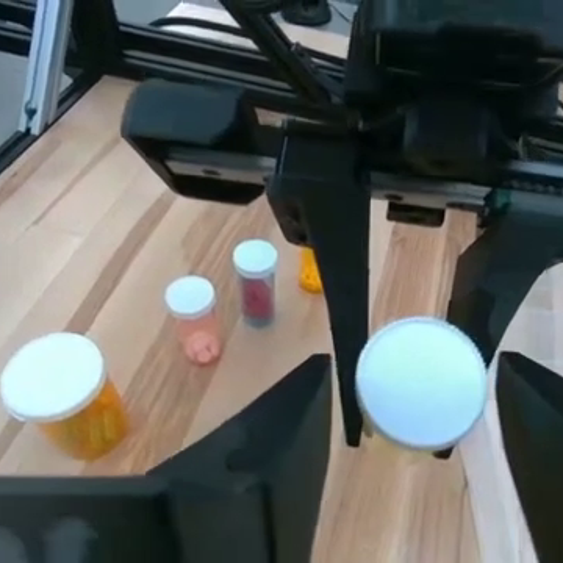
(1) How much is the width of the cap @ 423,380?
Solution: Roughly 0.026 metres.
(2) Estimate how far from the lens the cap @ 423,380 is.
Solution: Roughly 0.102 metres.
